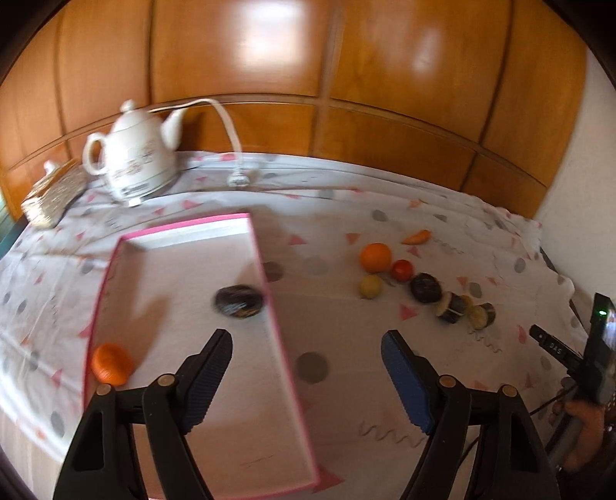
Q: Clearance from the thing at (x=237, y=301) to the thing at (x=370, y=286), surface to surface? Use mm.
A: 110mm.
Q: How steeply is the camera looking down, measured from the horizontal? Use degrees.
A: 42 deg.
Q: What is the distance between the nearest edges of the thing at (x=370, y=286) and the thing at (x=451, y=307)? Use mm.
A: 75mm.
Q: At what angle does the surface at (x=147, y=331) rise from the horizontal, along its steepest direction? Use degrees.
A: 2 deg.
